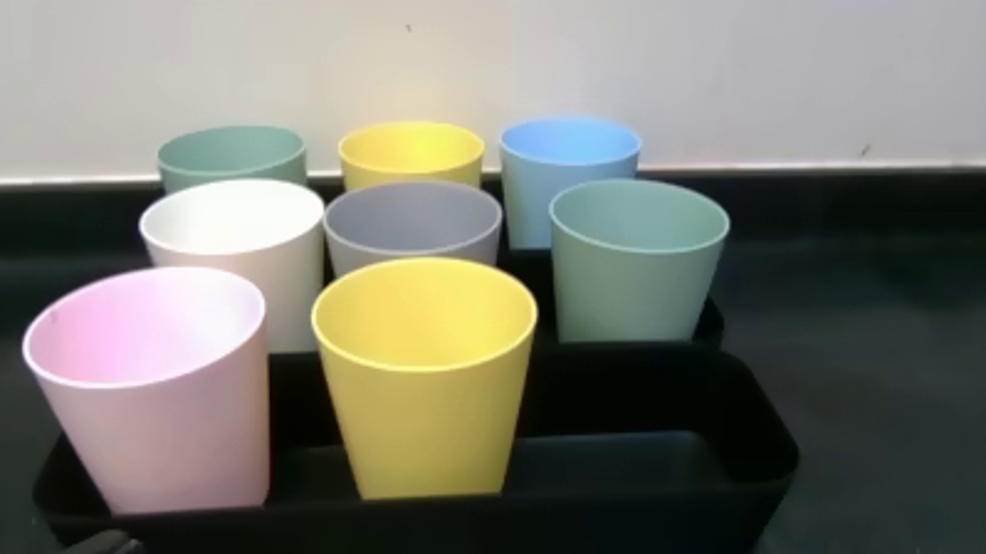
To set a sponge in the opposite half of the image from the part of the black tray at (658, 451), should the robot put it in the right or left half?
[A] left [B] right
A

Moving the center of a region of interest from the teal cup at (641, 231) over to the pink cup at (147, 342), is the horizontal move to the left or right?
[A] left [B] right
A

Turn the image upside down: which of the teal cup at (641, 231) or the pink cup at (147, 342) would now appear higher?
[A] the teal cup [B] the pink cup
B

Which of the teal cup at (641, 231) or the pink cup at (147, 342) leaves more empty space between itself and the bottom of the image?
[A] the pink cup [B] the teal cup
B

